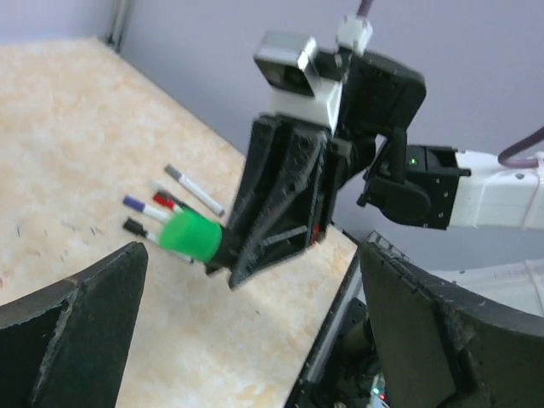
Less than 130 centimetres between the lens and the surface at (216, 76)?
Yes.

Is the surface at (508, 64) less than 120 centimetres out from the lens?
Yes.

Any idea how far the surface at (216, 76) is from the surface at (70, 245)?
Around 49.0 centimetres.

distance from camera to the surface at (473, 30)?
Around 56.1 centimetres.

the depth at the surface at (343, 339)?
Around 50.0 centimetres.

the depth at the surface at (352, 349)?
Around 47.9 centimetres.

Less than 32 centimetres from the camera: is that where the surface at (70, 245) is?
No.

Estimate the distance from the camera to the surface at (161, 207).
Around 53.2 centimetres.

